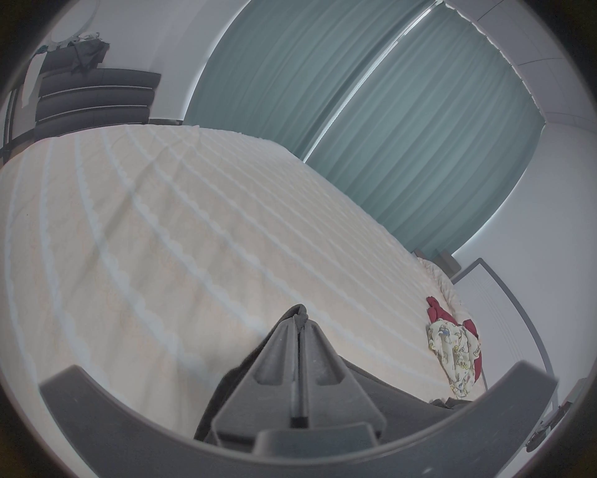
Query: Tell me the distance from the viewpoint to the spot at pixel (212, 368).
Result: 117 mm
Query: Has the spot at pixel (246, 111) got more than 2000 mm of space between it and the camera?
Result: No
Query: Give me the range from the camera to the spot at pixel (430, 127).
Result: 917 mm
Query: Tell me: the spot at pixel (258, 321) or the spot at pixel (205, 180), which is nearer the camera?
Result: The spot at pixel (258, 321)
Query: Guess how far the spot at pixel (262, 136) is from the lens.
Result: 1358 mm
